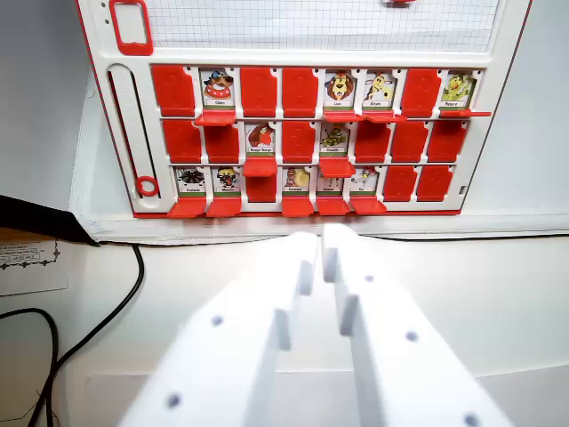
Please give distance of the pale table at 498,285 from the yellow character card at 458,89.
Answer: 19.5cm
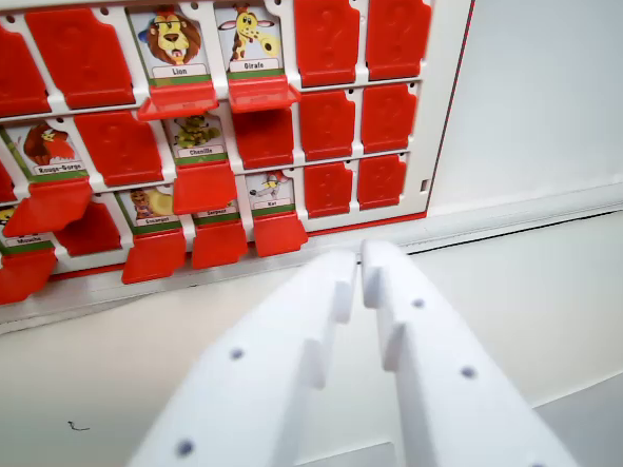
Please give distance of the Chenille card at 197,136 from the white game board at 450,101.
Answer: 12.8cm
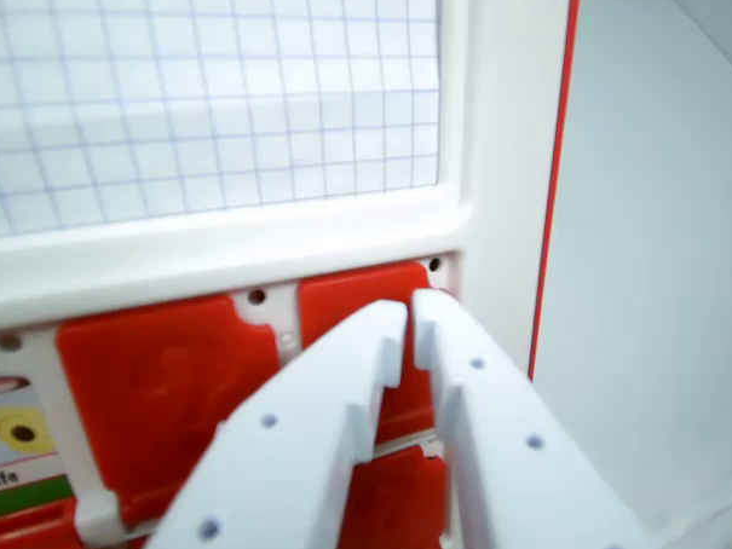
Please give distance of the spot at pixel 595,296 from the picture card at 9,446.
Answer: 14.5cm
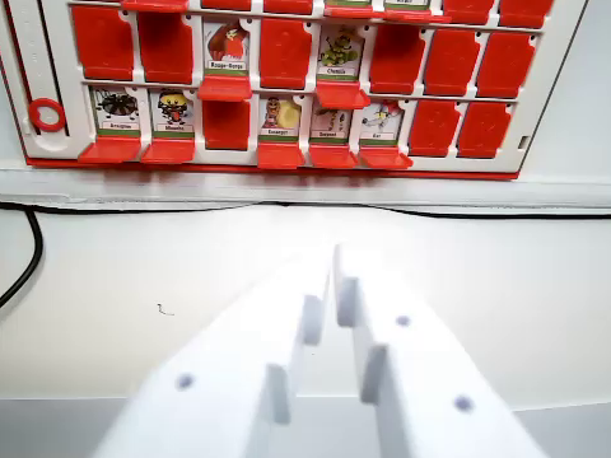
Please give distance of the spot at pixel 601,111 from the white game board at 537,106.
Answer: 6.3cm
